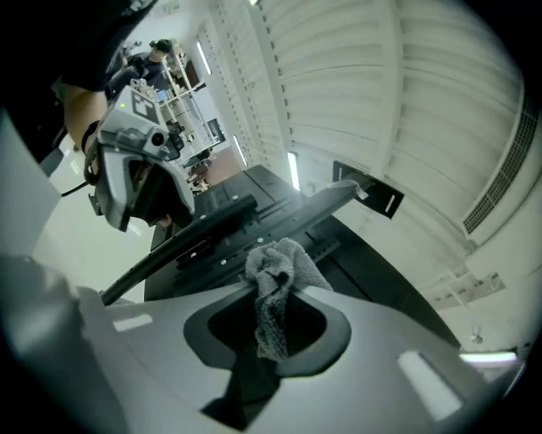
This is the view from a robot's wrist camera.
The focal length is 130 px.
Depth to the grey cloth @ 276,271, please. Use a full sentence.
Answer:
In camera coordinates, the grey cloth @ 276,271 has a depth of 0.1 m.
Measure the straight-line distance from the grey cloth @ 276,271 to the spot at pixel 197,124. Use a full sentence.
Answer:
The real-world distance between the grey cloth @ 276,271 and the spot at pixel 197,124 is approximately 5.4 m.
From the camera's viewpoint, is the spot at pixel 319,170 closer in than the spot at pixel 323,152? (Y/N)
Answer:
N
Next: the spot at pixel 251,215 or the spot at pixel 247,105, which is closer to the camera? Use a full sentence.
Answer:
Out of the spot at pixel 251,215 and the spot at pixel 247,105, closest to the camera is the spot at pixel 251,215.
